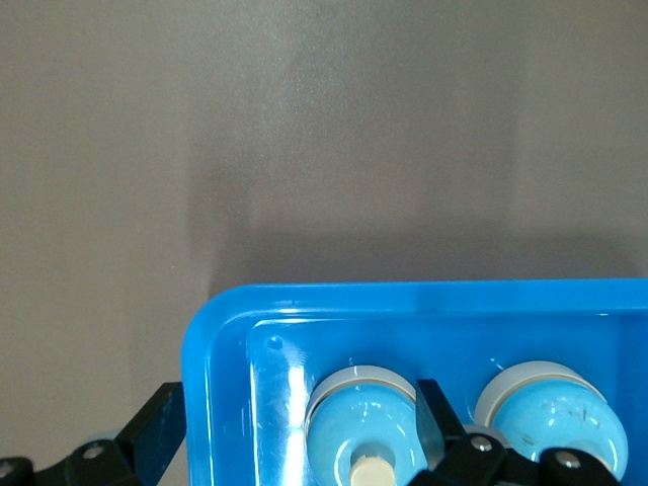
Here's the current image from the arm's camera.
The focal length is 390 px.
> Which way in the onboard image, up or down, gets the tool pointing at the tray near (405, 298)?
up
> Left or right of the claw is the bell near (361, 426)?
right
> Is the tray near (405, 298) rightward of where the gripper currently is? (yes/no)
yes
